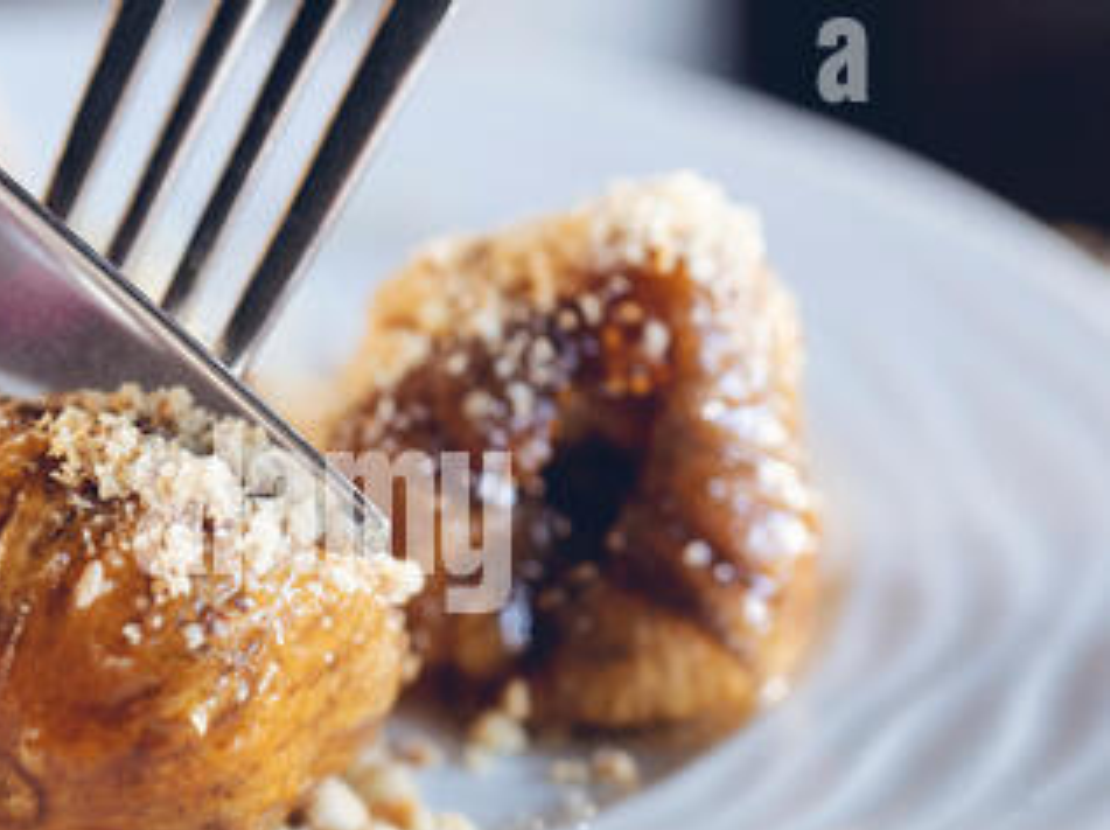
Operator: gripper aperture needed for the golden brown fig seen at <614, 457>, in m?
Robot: About 0.039 metres
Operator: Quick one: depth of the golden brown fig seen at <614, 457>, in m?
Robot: About 0.211 metres
